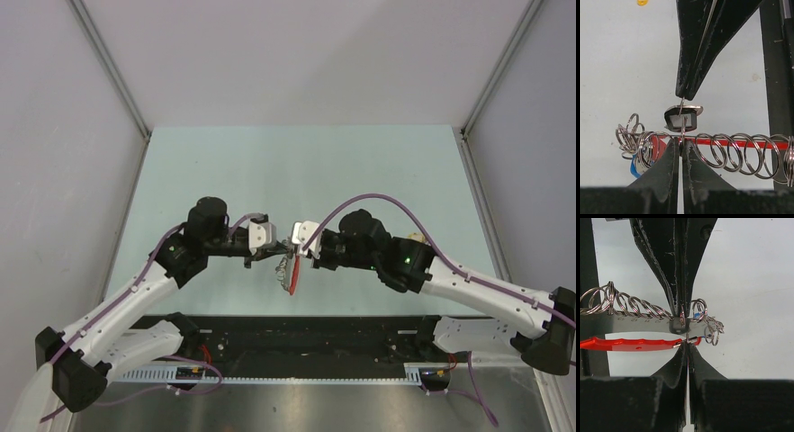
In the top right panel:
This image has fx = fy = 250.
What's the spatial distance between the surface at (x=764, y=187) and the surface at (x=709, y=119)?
12.6 cm
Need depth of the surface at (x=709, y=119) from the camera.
38.4 cm
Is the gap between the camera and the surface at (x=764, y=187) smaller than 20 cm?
no
